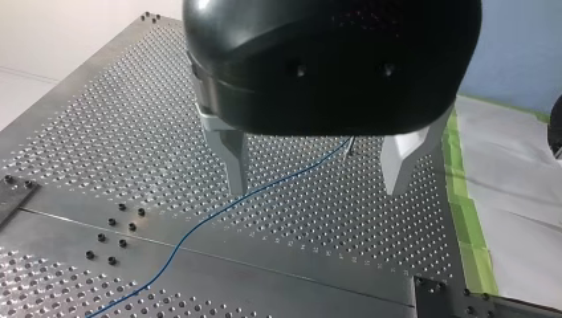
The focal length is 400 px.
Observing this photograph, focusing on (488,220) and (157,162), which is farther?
(488,220)

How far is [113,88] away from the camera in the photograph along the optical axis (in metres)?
0.821

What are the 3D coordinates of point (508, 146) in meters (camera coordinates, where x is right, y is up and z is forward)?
(0.524, 0.059, 0.952)

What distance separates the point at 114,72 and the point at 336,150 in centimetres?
50.1

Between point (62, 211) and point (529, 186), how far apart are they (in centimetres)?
87.5

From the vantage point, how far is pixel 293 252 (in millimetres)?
599

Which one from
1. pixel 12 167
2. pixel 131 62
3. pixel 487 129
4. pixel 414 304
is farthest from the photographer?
pixel 487 129

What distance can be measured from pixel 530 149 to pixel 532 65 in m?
0.397

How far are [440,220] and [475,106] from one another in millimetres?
485

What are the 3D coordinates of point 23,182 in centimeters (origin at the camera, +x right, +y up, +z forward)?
(-38.9, -1.6, 59.9)

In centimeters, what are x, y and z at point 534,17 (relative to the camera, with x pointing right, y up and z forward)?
(79.6, 49.1, 128.6)

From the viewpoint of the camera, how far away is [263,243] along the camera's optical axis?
0.601 m

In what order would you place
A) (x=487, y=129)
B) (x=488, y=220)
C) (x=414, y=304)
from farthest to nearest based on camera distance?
(x=487, y=129)
(x=488, y=220)
(x=414, y=304)

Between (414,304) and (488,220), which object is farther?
(488,220)

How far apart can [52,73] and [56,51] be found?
0.127m

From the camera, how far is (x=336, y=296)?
557 millimetres

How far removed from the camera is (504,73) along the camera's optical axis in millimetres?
1228

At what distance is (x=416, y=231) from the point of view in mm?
677

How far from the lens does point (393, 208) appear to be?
2.321 feet

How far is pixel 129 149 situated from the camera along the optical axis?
699 millimetres

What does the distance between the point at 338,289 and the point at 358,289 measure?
2.9 centimetres

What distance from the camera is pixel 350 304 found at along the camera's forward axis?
0.552m

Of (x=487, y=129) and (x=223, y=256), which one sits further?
(x=487, y=129)
